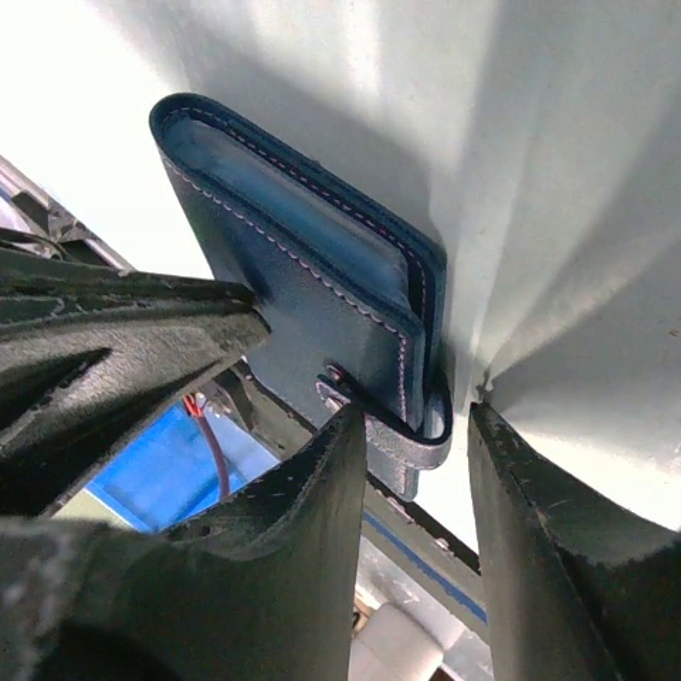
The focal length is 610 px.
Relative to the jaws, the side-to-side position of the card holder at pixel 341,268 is 1.4 centimetres to the left.
